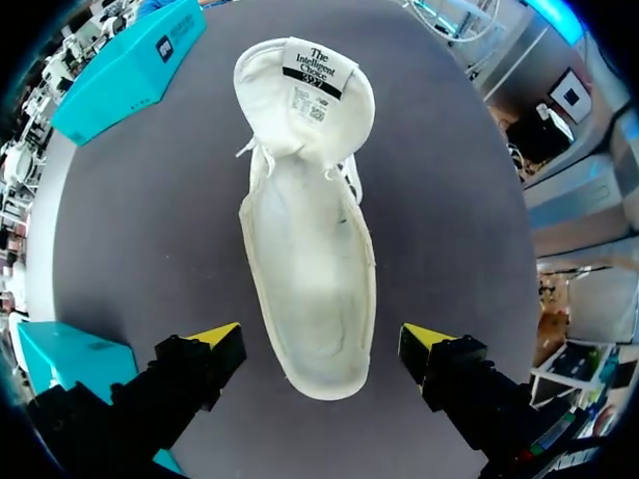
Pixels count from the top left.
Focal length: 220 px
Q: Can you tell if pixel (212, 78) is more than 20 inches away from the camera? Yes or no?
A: No.
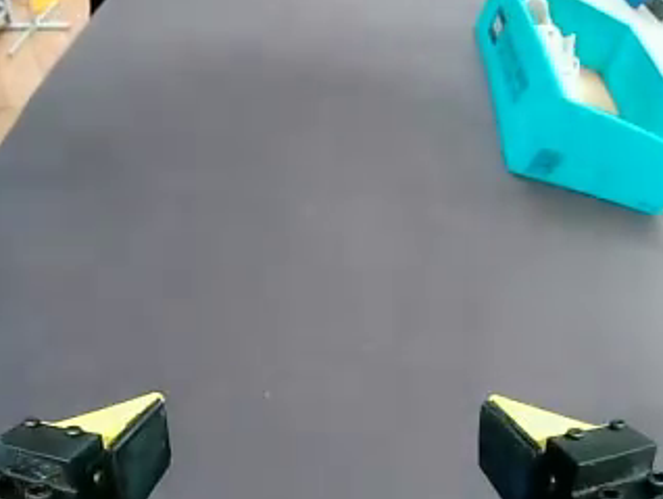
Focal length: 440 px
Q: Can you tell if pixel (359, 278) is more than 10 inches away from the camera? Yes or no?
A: Yes.
